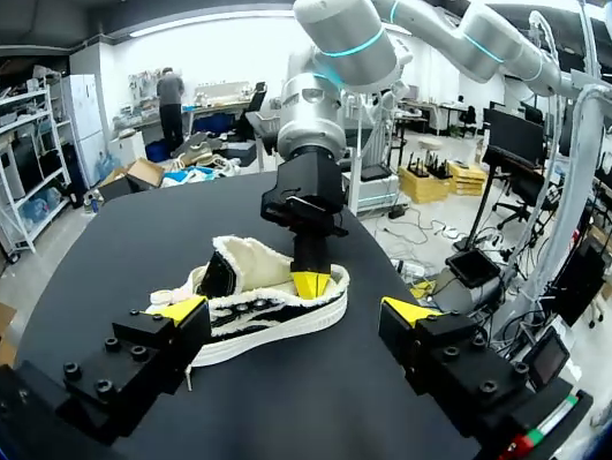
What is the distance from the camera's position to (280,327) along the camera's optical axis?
0.844 ft

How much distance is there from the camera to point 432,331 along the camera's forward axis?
64 mm

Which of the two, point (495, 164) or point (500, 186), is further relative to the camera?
point (500, 186)

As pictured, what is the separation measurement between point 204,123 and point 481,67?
4264 mm

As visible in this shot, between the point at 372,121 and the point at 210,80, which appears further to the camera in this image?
the point at 210,80

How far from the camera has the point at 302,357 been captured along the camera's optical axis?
0.813 ft

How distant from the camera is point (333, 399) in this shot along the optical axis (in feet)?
0.67

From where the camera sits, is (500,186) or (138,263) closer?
(138,263)

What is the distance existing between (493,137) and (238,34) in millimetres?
4511

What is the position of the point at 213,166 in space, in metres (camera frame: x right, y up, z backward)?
(-0.520, 0.355, -1.274)

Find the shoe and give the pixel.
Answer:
(254,289)

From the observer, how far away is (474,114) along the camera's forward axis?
15.080ft

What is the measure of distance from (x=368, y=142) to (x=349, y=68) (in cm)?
121.8

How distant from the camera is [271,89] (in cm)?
405.5

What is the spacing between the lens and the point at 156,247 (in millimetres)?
407

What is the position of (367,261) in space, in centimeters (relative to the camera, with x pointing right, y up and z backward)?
(9.8, -5.1, -38.2)

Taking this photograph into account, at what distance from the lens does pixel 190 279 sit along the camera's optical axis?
232 millimetres

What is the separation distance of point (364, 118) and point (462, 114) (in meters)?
4.97
